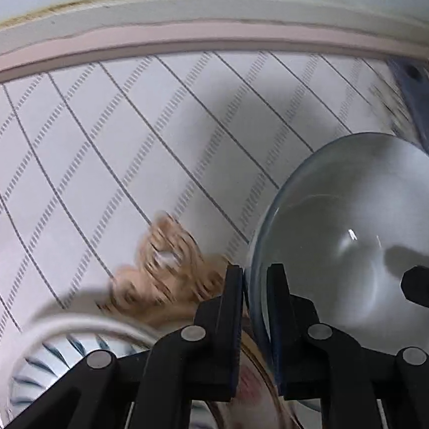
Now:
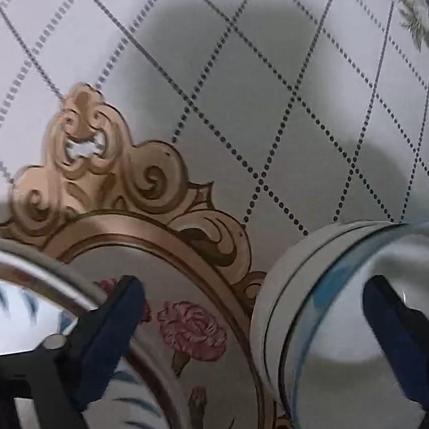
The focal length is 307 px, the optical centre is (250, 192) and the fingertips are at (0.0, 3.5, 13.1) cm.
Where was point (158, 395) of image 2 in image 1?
[217, 418]
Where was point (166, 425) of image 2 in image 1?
out of view
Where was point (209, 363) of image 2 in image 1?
[246, 406]
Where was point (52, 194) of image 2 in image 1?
[144, 288]
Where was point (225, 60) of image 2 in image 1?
[264, 203]
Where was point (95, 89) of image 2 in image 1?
[174, 219]
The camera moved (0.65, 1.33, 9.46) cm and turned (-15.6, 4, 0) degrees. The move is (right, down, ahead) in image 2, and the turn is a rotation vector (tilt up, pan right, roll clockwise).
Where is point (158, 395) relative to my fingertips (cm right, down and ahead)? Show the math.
In image 1: (217, 418)
Lens distortion: too large to triangulate
Depth: about 11.9 cm
Right of the camera: about -4.5 cm
Down from the camera: about 9.7 cm
Offset = (right, down, depth) - fingertips = (-4.5, 9.7, 11.9) - (0.0, 3.5, 13.1) = (-4.5, 6.2, -1.2) cm
Between the fingers? no
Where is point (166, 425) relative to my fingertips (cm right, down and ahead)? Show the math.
In image 1: out of view, so can't triangulate
Depth: about 11.8 cm
Right of the camera: about -4.3 cm
Down from the camera: about 11.8 cm
Offset = (right, down, depth) - fingertips = (-4.3, 11.8, 11.8) - (0.0, 3.5, 13.1) = (-4.3, 8.3, -1.3) cm
Between the fingers? no
